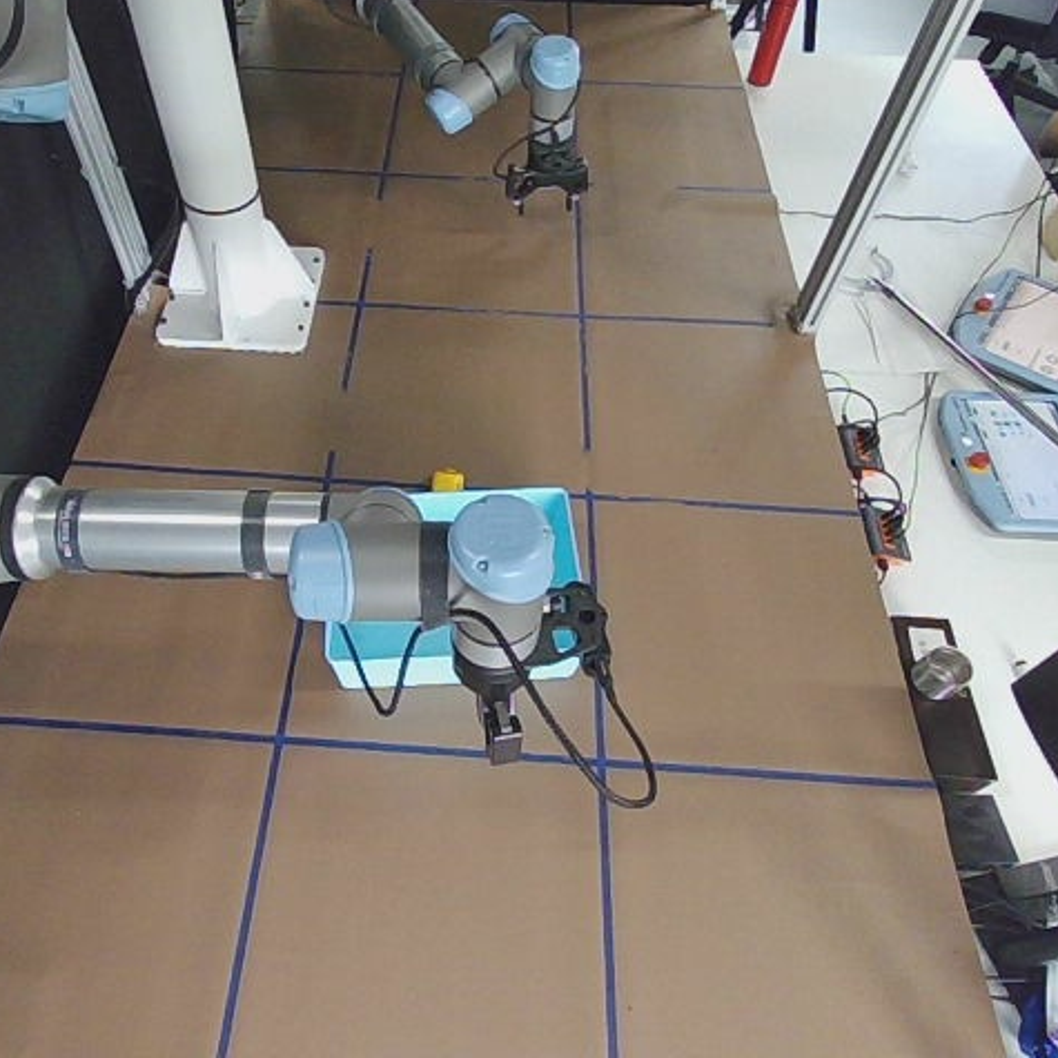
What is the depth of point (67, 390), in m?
1.46
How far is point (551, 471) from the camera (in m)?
1.26
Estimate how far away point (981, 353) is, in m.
1.52
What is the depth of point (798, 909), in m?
0.91
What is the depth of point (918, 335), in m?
1.56
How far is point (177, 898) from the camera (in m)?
0.92
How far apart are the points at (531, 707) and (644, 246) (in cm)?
96.8
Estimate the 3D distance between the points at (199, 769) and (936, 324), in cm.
154.1
